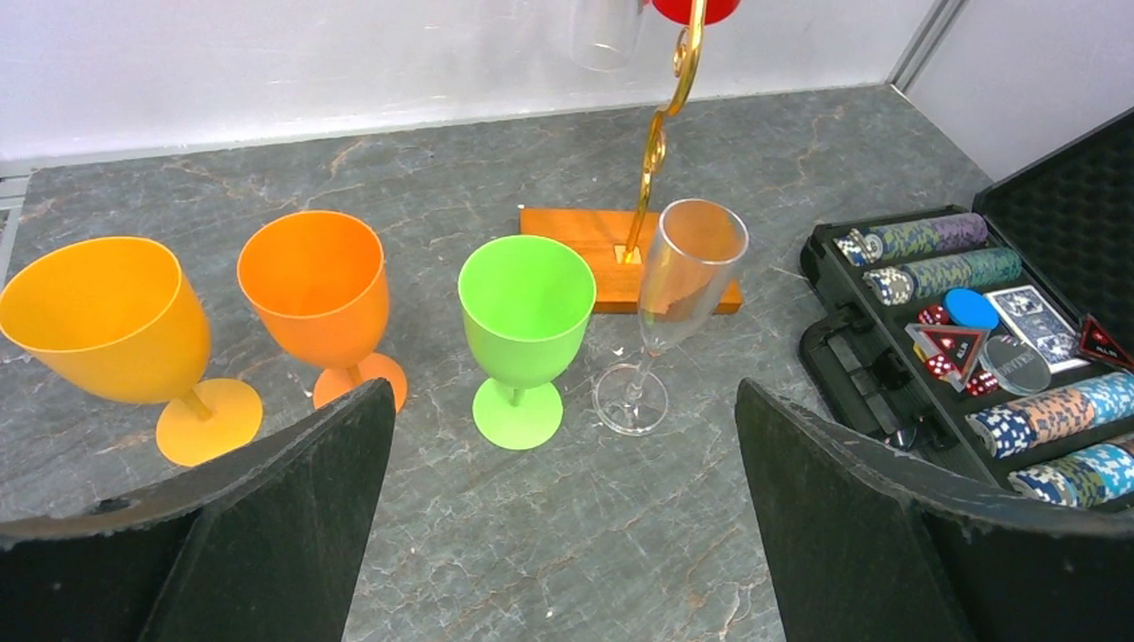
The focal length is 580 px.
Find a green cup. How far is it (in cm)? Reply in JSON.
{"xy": [526, 281], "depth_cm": 39.9}
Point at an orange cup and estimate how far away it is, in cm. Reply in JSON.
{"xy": [313, 257], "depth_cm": 38.5}
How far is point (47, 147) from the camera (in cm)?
59.1
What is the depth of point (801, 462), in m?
0.107
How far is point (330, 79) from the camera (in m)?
0.632
